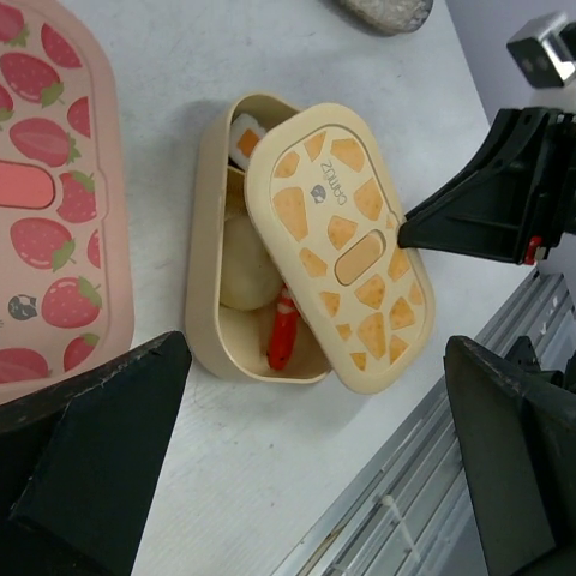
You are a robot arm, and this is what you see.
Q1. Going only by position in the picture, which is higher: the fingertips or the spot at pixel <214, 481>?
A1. In the picture, the fingertips appear higher than the spot at pixel <214, 481>.

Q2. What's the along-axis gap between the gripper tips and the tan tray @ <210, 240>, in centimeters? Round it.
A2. 11 centimeters ahead.

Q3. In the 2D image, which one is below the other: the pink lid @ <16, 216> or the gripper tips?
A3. The gripper tips appear below the pink lid @ <16, 216> in the 2D image.

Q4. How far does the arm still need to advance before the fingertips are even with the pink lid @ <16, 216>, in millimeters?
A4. 62 millimeters from the fingertips.

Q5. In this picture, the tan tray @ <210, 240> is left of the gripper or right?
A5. From what I can see, left.

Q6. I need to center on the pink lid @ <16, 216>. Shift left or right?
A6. left

